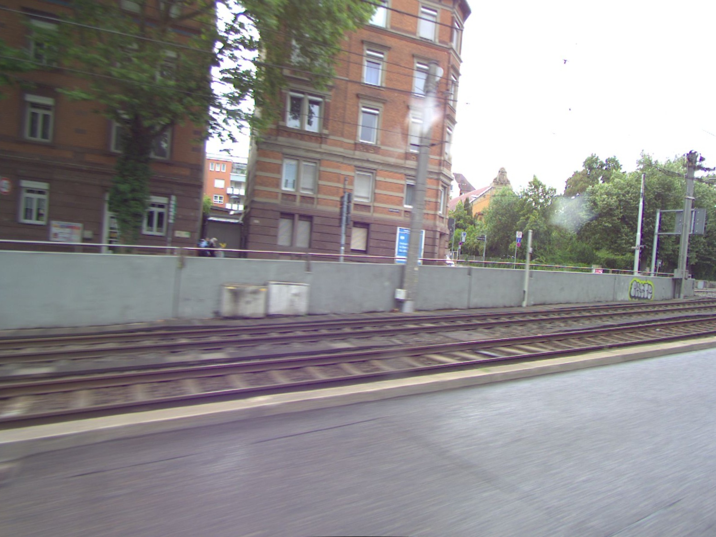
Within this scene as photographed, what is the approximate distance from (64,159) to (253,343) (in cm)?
1860

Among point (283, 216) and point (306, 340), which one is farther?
point (283, 216)

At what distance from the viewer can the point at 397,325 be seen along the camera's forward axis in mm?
10533

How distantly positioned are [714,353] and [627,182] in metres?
43.8

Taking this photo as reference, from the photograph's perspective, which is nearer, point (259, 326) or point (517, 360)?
point (517, 360)

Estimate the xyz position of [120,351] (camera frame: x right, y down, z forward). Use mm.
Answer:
(-4081, 1379, 7610)

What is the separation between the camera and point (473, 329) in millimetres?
11018

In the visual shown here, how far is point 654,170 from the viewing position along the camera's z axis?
46.1 metres

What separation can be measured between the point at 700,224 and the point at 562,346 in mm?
51875

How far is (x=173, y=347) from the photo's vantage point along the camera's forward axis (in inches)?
318

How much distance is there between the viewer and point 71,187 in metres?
21.5

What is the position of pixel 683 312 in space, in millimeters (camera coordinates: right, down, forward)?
(11942, 1538, 16046)

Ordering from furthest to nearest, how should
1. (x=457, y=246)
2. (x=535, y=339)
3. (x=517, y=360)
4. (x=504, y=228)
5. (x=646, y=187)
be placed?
(x=457, y=246) → (x=504, y=228) → (x=646, y=187) → (x=535, y=339) → (x=517, y=360)

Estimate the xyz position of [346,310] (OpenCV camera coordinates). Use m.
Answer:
(-0.36, 1.22, 13.18)

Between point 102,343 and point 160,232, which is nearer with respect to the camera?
point 102,343

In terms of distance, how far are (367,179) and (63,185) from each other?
15.8 meters

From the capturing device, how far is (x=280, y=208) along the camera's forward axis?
2481cm

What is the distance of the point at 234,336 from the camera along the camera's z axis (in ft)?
32.2

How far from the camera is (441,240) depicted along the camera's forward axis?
2925 cm

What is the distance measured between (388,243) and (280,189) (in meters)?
7.11

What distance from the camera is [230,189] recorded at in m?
79.1

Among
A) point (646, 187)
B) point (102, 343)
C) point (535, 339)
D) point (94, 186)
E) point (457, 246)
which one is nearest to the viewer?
point (102, 343)

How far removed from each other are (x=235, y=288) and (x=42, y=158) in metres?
16.0
